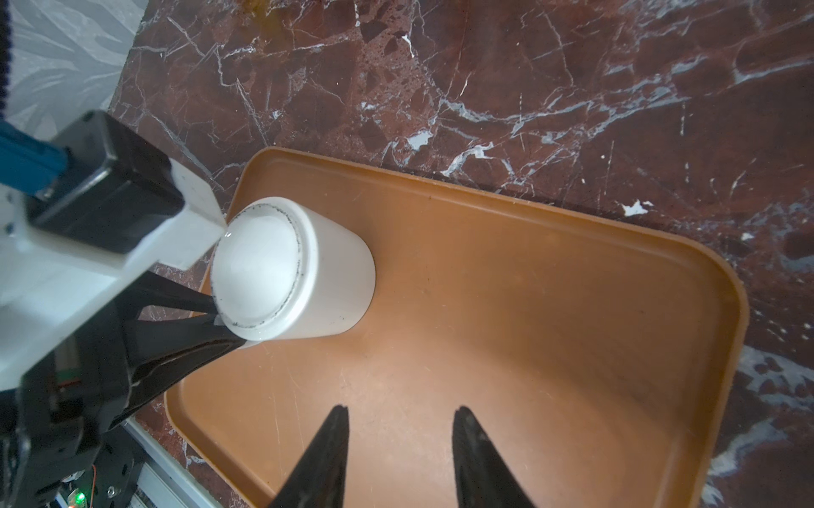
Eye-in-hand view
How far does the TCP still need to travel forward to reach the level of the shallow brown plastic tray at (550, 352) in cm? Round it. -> 7
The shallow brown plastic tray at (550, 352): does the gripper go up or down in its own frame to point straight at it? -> down
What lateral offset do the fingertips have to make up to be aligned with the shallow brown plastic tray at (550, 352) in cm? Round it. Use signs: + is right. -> 10
